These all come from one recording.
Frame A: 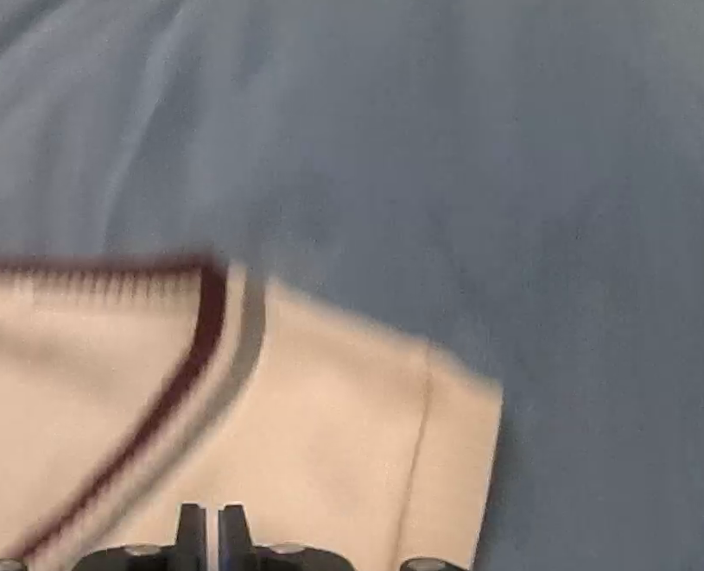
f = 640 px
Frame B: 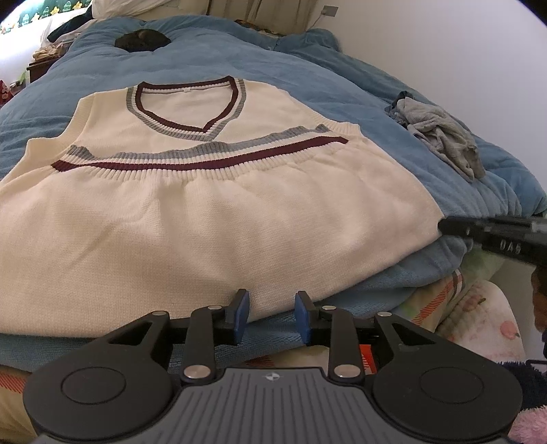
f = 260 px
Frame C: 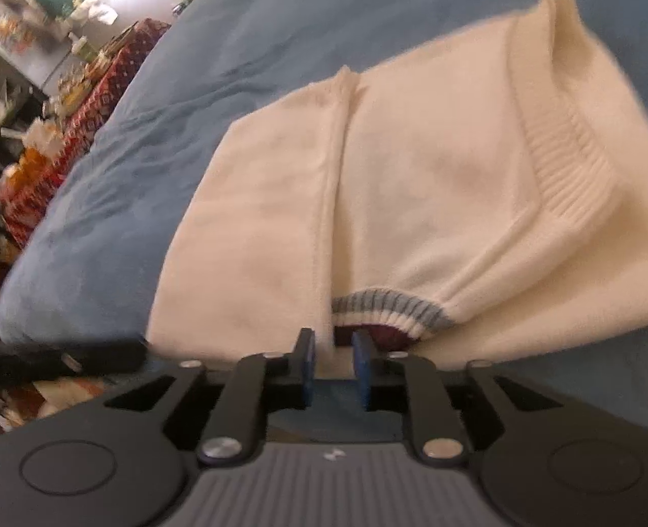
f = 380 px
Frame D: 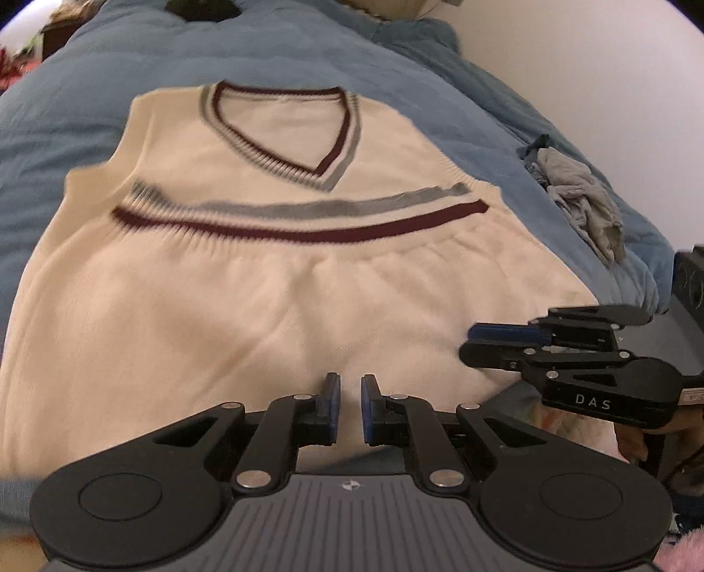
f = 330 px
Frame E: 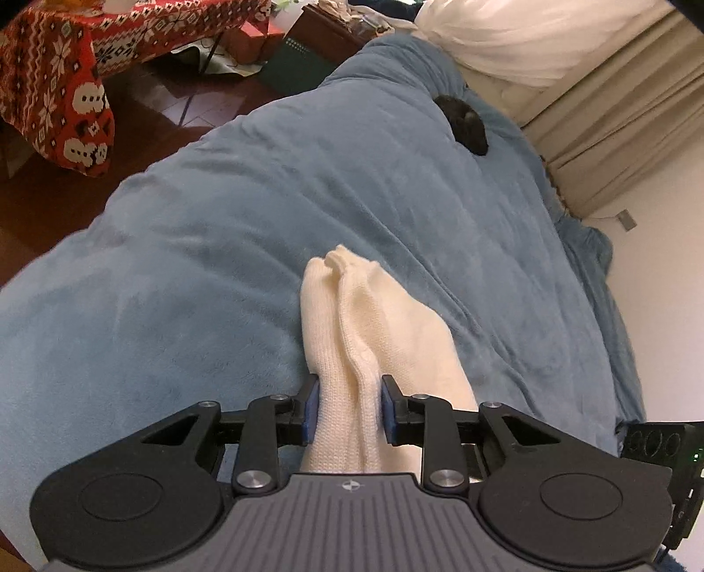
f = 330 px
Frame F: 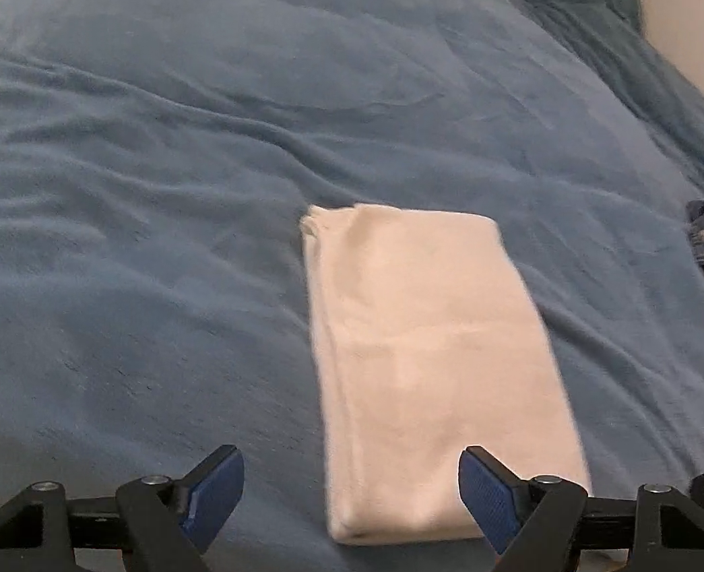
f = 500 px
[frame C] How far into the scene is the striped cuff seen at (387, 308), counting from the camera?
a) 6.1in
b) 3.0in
a) 6.1in
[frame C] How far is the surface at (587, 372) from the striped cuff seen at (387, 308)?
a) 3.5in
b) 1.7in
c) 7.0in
a) 3.5in
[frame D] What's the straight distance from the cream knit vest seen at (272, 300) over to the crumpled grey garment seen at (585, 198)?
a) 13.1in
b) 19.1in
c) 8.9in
b) 19.1in
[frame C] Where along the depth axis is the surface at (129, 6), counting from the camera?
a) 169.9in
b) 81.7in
b) 81.7in
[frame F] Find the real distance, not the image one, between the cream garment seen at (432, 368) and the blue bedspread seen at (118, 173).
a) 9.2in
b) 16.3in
a) 9.2in
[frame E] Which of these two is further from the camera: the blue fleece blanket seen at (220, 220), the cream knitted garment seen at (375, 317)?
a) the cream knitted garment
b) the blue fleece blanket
b) the blue fleece blanket
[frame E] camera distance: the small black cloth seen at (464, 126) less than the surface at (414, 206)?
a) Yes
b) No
b) No
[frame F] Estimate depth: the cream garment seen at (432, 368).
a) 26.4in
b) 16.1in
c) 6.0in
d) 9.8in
d) 9.8in
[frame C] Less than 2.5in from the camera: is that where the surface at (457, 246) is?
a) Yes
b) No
b) No
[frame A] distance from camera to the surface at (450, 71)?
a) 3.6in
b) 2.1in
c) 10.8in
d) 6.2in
c) 10.8in
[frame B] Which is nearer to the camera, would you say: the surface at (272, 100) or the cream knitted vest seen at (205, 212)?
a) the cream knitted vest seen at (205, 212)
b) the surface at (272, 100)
a) the cream knitted vest seen at (205, 212)
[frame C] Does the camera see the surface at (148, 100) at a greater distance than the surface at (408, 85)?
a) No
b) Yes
b) Yes
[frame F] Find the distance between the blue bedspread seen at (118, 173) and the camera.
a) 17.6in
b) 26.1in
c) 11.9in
c) 11.9in
